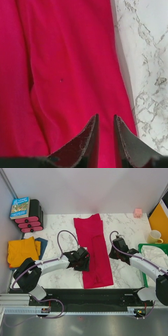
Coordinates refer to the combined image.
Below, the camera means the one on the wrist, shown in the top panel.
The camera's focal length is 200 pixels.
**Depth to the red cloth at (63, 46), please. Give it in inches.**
9 in

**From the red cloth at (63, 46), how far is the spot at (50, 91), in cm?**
6 cm

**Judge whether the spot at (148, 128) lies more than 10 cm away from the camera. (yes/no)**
yes

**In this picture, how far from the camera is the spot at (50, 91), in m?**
0.25 m

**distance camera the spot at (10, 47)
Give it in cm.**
26 cm

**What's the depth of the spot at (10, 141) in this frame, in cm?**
29 cm

